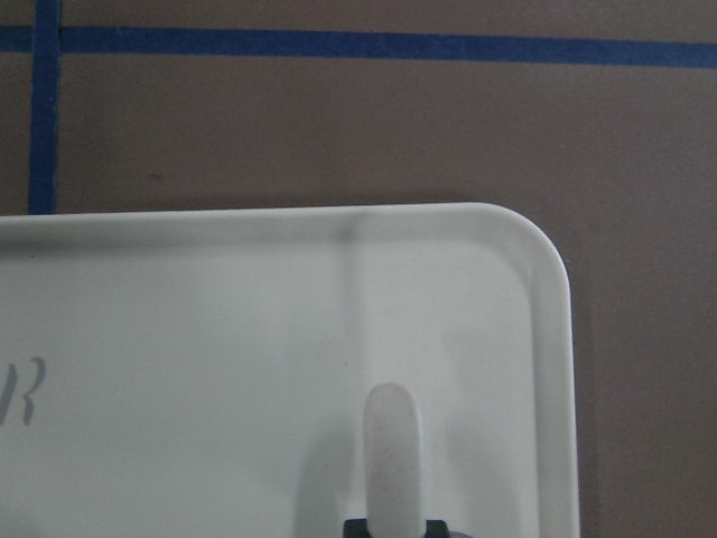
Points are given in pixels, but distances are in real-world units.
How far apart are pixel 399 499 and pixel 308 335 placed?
64 mm

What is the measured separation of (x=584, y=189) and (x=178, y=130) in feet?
0.498

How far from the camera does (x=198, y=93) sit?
0.624 ft

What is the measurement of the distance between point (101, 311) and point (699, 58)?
0.798 ft

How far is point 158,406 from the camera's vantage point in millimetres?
183

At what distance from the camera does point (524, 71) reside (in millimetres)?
197

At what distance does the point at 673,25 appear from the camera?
0.201 meters

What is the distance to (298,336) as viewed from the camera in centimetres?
18.7

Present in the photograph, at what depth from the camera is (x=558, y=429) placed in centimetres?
18.7

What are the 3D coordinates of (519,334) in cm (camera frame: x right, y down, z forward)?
(5.8, 2.3, 19.0)

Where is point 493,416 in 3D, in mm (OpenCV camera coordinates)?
(48, 52, 188)

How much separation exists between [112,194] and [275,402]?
95mm

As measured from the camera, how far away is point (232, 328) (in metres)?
0.186

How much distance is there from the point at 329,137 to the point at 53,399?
0.443ft

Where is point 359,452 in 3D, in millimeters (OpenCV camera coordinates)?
(0, 64, 185)

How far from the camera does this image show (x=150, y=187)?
188mm

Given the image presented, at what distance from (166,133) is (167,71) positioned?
23 millimetres

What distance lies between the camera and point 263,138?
0.191 metres
